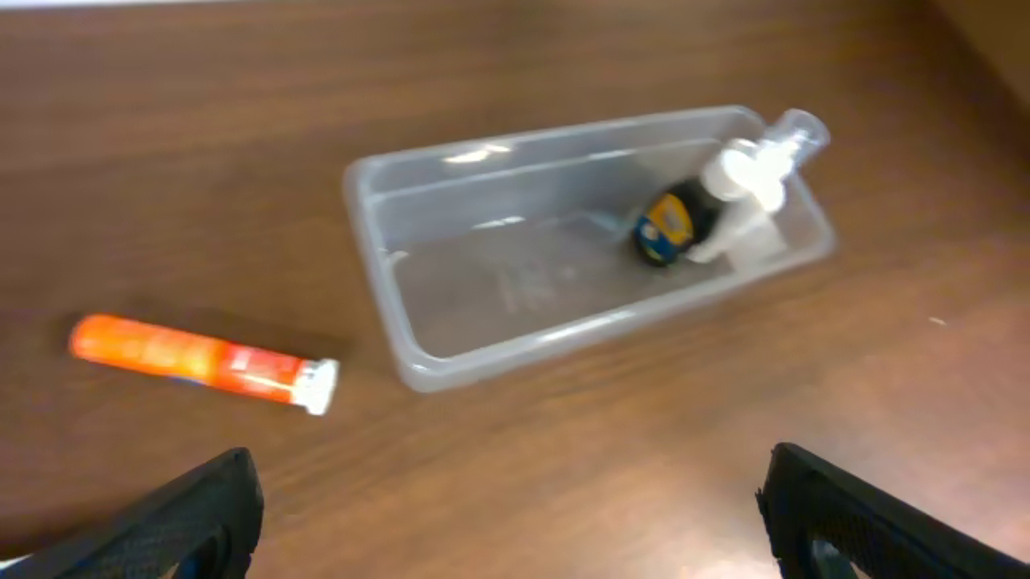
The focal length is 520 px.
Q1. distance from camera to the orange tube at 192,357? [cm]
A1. 30.1 centimeters

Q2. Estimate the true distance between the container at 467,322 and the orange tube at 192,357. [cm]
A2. 17.3 centimeters

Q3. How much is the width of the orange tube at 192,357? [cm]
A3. 2.7 centimeters

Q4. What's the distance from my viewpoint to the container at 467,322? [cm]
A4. 38.1 centimeters

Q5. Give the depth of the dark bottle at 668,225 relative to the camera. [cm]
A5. 40.4 centimeters

